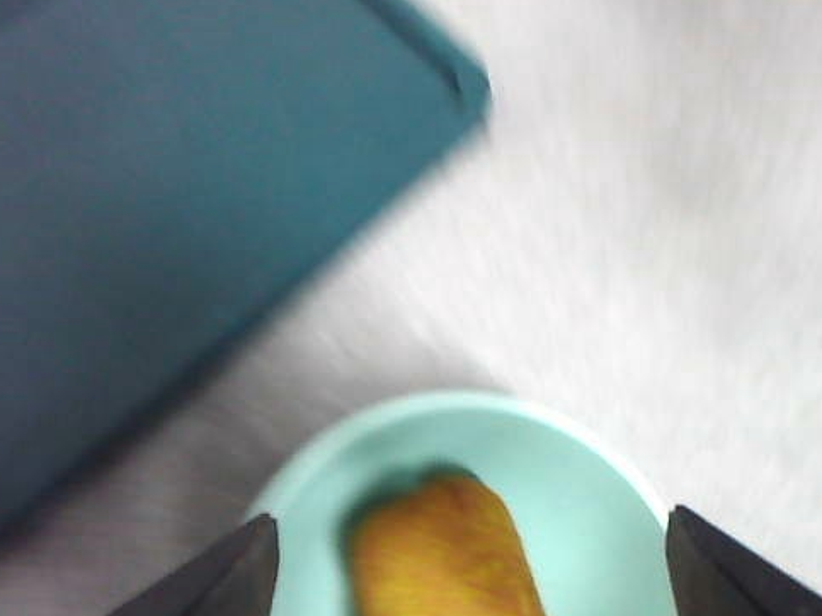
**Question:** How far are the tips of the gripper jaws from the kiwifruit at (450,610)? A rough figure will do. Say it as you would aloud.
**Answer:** nine centimetres

